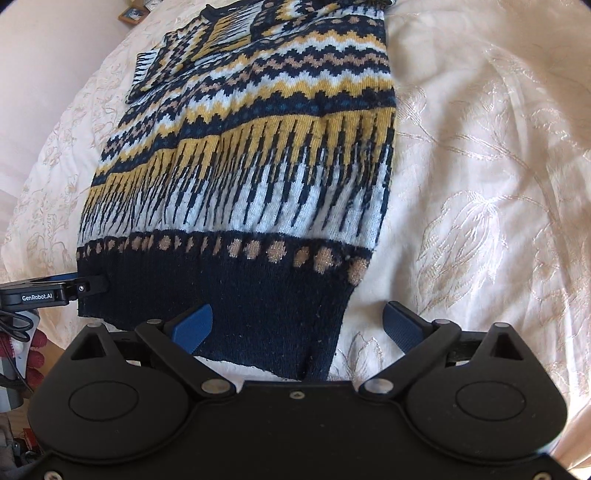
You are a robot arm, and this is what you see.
So how far away from us is the point at x=458, y=158 in this picture? Reply in plain English.
Answer:
Close to 126 mm.
What's the range from the camera to the point at x=318, y=366? Reply in plain English.
Answer:
Close to 146 mm.
What's the depth to the point at x=238, y=21? Reply in plain English.
Answer:
It's 286 mm away.
How much is the distance from the point at x=458, y=158 to the point at x=198, y=255? Reply in plain English.
Answer:
Best guess: 174 mm.
distance from camera to the point at x=132, y=291? Reply in plain English.
Answer:
It's about 207 mm away.
How far away does the point at x=231, y=148 sit from the point where this was shot? Reply in plain English.
Answer:
200 mm, roughly.
In terms of distance from the camera, does the point at x=198, y=255 exceed the point at x=155, y=156? Return a boolean.
Answer:
False
